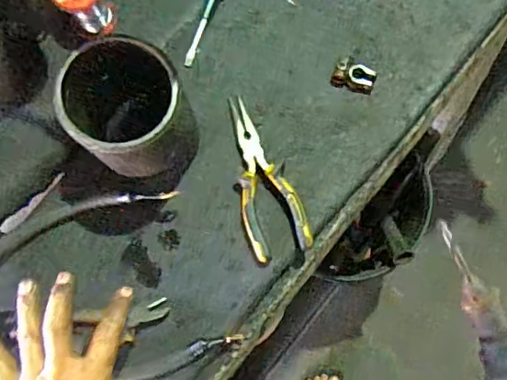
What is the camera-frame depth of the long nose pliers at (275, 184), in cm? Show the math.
Opposite edges: (233, 97), (303, 255)
Real size across the view ~ 19.6 cm
Size in pixels = sqrt((303 - 233)**2 + (255 - 97)**2) = 173 px
Focal length ~ 510 px
Depth = focal length * real size / size in pixels = 510 * 19.6 / 173 = 57.8 cm
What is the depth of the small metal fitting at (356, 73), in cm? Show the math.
Opposite edges: (333, 69), (375, 83)
Real size across the view ~ 5.3 cm
Size in pixels = sqrt((375 - 333)**2 + (83 - 69)**2) = 44 px
Depth = focal length * real size / size in pixels = 510 * 5.3 / 44 = 61.4 cm
